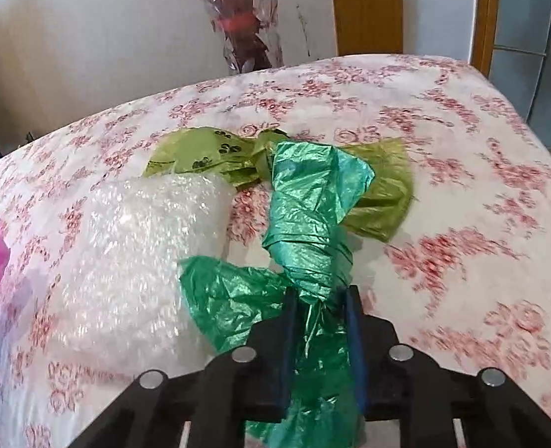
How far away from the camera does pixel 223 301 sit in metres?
0.12

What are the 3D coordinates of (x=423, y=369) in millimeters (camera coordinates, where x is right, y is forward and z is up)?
(37, 65, -38)

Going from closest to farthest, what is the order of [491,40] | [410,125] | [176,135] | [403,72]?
[410,125], [176,135], [403,72], [491,40]

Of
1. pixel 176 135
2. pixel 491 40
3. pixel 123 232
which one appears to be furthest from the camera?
pixel 491 40

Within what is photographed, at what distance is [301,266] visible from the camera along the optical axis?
0.388 feet

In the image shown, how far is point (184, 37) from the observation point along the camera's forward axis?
0.66m

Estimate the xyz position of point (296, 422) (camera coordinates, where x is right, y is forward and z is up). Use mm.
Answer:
(5, 95, -73)

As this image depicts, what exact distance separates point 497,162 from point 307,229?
15.3 centimetres

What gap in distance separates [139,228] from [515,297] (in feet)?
0.62

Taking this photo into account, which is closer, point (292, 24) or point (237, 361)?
point (237, 361)

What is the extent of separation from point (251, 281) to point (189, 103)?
26.0 centimetres

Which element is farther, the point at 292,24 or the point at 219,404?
the point at 292,24

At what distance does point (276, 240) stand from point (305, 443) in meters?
0.08

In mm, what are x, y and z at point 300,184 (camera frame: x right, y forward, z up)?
(11, 136, 18)

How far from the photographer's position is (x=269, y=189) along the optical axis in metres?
0.19

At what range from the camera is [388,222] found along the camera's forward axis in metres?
0.15

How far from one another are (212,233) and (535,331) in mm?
166

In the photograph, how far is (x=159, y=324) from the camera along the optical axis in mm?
119

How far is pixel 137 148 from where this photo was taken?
272 mm

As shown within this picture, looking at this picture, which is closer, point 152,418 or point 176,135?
point 152,418

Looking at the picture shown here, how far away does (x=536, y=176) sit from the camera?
152 millimetres

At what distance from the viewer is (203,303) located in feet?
0.39

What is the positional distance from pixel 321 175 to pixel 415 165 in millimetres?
84
